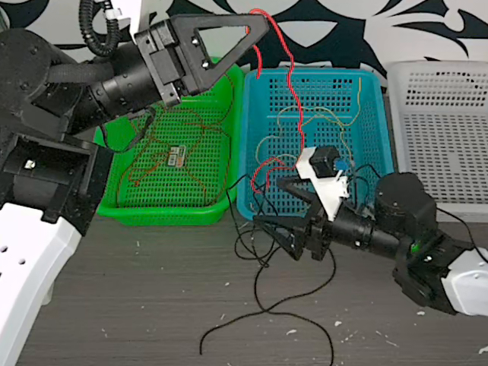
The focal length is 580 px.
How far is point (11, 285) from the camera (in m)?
0.435
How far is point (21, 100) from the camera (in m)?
0.412
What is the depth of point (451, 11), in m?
1.138
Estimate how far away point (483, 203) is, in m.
1.068
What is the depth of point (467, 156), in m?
1.137
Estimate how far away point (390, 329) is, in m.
0.915
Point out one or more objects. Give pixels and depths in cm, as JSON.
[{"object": "white plastic basket", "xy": [471, 140], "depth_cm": 116.3}]
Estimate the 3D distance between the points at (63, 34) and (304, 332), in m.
0.749
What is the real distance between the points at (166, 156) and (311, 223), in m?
0.499
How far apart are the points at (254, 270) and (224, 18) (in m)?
0.578
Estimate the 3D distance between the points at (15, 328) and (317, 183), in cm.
37.6
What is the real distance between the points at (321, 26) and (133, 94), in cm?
72.6
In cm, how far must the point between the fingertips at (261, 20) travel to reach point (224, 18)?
3.3
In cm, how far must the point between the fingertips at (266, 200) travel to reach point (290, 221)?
7.9
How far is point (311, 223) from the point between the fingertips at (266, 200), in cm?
9.3
